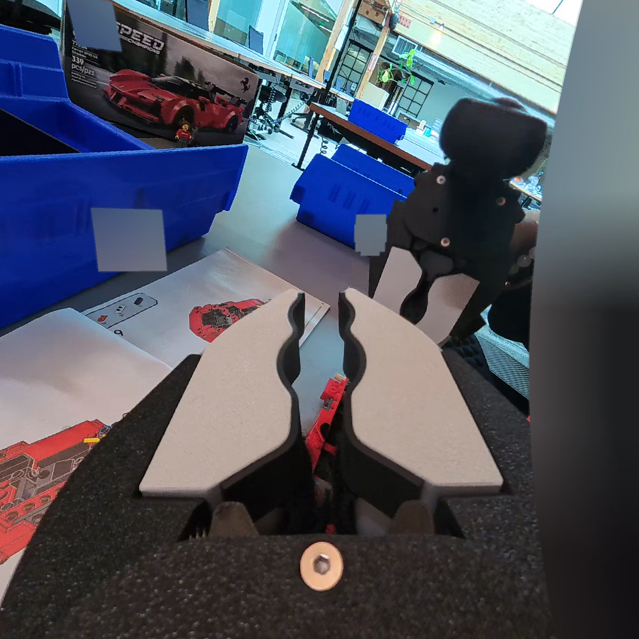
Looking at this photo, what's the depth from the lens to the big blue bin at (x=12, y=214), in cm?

Somewhere near 16.2 centimetres.

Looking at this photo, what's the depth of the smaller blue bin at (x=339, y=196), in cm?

Somewhere near 50.4 centimetres.

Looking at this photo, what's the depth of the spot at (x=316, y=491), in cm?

Somewhere near 18.7 centimetres.

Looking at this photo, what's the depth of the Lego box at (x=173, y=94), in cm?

Somewhere near 56.2 centimetres.

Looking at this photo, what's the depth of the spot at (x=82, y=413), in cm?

Somewhere near 17.6 centimetres.

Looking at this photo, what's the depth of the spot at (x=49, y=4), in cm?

Somewhere near 317.0 centimetres.

